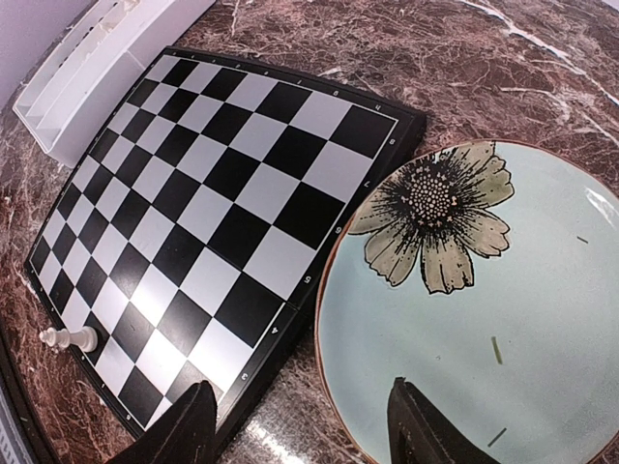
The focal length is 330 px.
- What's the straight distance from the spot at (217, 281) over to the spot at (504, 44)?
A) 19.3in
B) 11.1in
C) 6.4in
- B) 11.1in
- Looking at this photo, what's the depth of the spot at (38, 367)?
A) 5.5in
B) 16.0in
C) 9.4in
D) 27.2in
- C) 9.4in
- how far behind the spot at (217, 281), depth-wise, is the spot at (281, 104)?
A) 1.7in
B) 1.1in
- B) 1.1in
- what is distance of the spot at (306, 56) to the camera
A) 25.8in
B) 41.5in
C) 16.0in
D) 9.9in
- D) 9.9in
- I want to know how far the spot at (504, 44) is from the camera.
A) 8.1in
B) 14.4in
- A) 8.1in
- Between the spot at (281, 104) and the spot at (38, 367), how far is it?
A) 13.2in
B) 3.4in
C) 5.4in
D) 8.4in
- A) 13.2in
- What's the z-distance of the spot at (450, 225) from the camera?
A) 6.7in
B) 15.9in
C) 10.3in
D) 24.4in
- A) 6.7in
